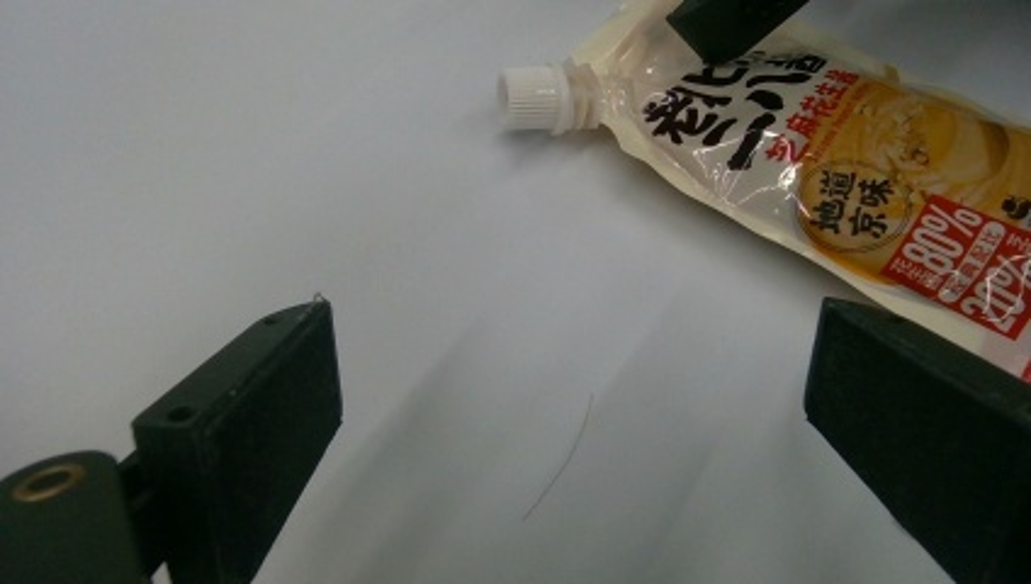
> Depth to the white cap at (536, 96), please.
14.9 centimeters
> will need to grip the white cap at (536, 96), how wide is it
2.1 centimeters
